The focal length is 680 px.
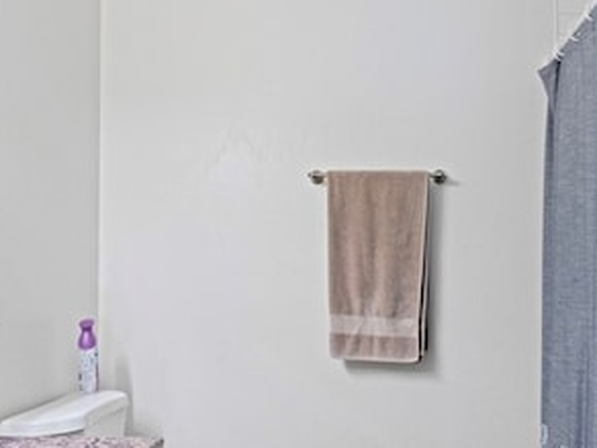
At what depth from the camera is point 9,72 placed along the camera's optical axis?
2027 mm

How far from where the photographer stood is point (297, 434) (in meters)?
2.37

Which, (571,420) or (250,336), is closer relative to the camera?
(571,420)

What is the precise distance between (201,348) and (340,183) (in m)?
0.77

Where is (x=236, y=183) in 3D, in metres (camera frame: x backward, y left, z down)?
(-2.47, 0.21, -0.14)

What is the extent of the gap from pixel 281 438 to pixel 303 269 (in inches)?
23.7

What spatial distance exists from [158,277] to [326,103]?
0.85m

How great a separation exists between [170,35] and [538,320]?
1641 mm

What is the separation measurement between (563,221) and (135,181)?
1481mm

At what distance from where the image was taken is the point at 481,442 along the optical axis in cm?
226

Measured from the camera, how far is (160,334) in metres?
2.47

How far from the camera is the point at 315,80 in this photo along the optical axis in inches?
96.3

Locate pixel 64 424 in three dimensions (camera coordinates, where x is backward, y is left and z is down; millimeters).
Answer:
(-1873, 610, 535)

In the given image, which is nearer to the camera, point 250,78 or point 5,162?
point 5,162

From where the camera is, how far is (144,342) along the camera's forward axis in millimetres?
2481

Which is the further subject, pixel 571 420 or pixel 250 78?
pixel 250 78

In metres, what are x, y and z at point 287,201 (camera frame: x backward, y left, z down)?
(-2.44, 0.03, -0.08)

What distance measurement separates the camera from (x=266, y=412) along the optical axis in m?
2.39

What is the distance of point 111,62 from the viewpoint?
8.43ft

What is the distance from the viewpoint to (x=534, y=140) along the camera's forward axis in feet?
7.56

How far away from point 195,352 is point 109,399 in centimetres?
41
